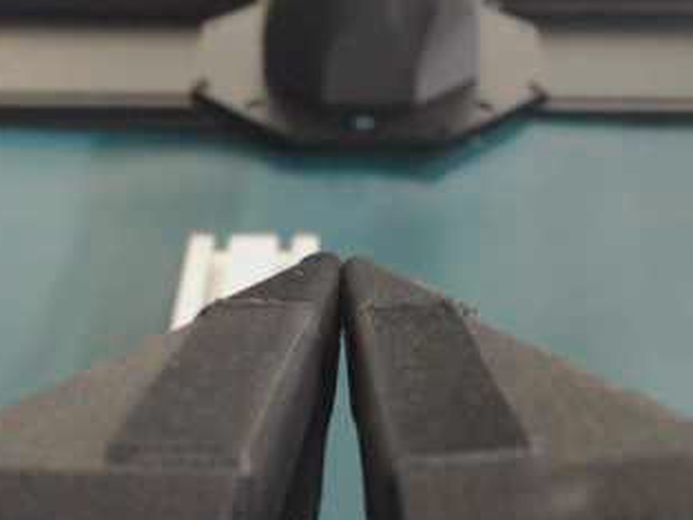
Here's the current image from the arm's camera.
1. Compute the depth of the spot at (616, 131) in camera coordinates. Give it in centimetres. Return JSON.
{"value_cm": 73}
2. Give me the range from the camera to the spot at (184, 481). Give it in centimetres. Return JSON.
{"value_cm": 9}
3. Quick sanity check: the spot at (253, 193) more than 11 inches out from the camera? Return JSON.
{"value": true}
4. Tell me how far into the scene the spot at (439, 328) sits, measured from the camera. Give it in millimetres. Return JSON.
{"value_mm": 129}
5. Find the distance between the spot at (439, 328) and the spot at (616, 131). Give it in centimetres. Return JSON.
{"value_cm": 62}
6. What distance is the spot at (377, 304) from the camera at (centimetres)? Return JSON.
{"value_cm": 14}
